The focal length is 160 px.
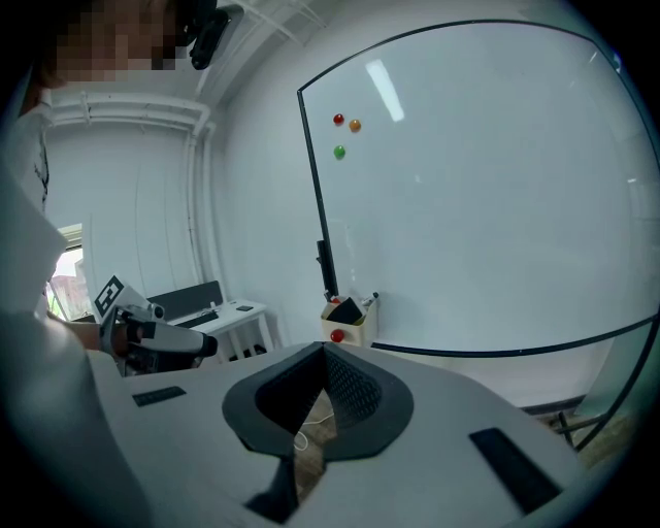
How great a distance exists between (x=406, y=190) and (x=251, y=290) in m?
1.62

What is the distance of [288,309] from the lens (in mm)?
1215

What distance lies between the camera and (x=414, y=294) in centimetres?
32.5

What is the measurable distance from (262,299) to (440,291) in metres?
1.45

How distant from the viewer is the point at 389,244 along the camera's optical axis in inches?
13.33

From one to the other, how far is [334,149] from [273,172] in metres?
0.88

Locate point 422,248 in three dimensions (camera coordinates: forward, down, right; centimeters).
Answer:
(29.7, -3.8, 20.0)

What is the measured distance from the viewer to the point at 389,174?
0.30 metres

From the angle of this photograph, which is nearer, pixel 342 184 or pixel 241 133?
pixel 342 184

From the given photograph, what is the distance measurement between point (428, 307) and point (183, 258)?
6.049ft

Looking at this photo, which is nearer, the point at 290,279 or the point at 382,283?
the point at 382,283

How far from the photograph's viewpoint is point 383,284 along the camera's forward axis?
366 millimetres

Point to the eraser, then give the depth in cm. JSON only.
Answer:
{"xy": [345, 310], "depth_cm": 34.3}

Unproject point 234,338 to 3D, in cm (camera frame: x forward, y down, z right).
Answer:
(146.5, 79.3, -101.1)

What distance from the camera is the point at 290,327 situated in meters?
1.25

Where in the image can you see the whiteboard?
[495,187]

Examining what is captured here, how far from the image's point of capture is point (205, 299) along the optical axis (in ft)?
4.12

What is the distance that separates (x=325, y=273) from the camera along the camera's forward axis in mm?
453

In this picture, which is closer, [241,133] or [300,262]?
[300,262]
